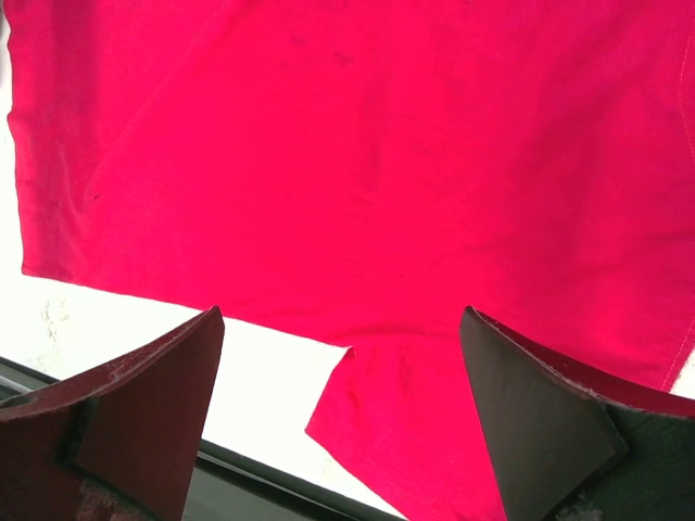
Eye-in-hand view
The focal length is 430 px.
Q: So how far away from us is the surface at (552, 190) in this picture (centimeters)? No need to be exact.
A: 25
Q: Let me know the depth of the surface at (51, 492). Give it in centimeters. No need to be exact.
A: 6
Q: What depth would a depth sensor at the camera report for the surface at (651, 231) (centimeters)? No need to be exact.
A: 24
